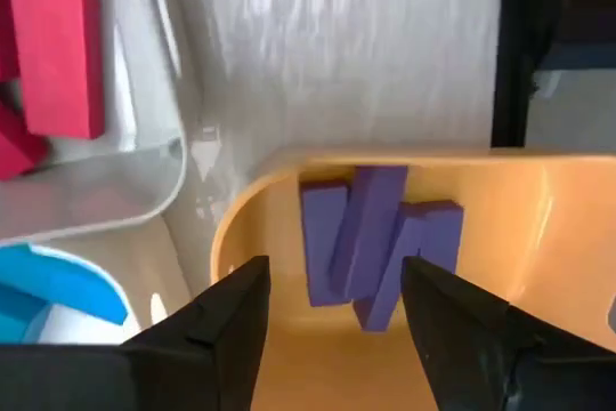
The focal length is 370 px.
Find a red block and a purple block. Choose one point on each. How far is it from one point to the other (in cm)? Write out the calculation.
Red block: at (55, 23), depth ≈ 14.8 cm
Purple block: at (377, 190), depth ≈ 18.9 cm
Gap across the image ≈ 15.5 cm
Depth gap = 18.9 − 14.8 = 4.1 cm
Distance = √(gap across the image² + depth gap²) = √(15.5² + 4.1²) = 16.0 cm
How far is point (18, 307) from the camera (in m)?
0.189
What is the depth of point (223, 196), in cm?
20.7
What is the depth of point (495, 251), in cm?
24.0
